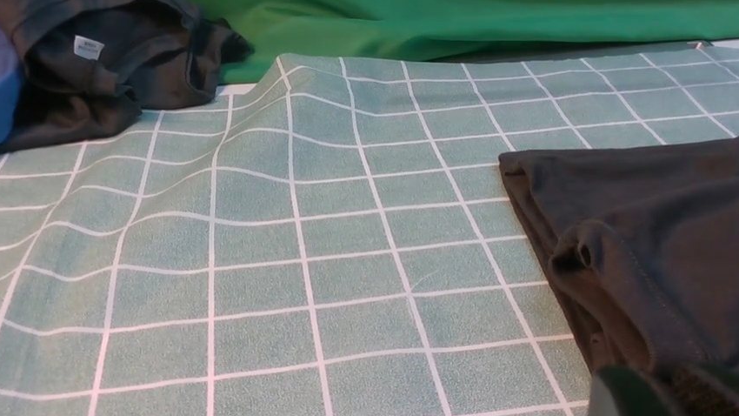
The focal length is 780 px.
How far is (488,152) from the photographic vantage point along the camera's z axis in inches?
19.68

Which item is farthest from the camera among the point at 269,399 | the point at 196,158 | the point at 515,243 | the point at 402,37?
the point at 402,37

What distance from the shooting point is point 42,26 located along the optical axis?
510mm

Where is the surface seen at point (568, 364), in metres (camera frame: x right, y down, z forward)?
(0.086, 0.067, 0.339)

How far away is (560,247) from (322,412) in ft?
0.45

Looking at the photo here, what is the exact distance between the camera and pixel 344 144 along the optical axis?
0.51m

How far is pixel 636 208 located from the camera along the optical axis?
379mm

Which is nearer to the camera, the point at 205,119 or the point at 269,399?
the point at 269,399

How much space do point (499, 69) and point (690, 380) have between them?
0.52 meters

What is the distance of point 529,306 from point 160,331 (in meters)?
0.17

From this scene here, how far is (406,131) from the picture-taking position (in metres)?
0.53

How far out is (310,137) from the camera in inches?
19.88

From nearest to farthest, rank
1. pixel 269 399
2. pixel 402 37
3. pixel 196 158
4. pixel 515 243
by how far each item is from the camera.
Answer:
pixel 269 399 → pixel 515 243 → pixel 196 158 → pixel 402 37

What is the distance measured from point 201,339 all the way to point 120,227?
110 millimetres

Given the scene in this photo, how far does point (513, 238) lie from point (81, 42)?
313 millimetres

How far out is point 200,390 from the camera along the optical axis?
1.078 feet

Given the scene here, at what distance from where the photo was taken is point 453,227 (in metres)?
0.43

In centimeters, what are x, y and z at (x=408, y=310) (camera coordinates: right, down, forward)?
(1.8, 4.9, 37.1)

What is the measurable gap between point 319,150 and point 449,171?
0.09 m

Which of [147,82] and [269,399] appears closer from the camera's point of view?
[269,399]

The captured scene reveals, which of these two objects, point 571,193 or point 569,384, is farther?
point 571,193

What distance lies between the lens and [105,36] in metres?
0.55

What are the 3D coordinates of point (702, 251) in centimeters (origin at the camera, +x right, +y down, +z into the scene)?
(15.1, 2.0, 36.0)
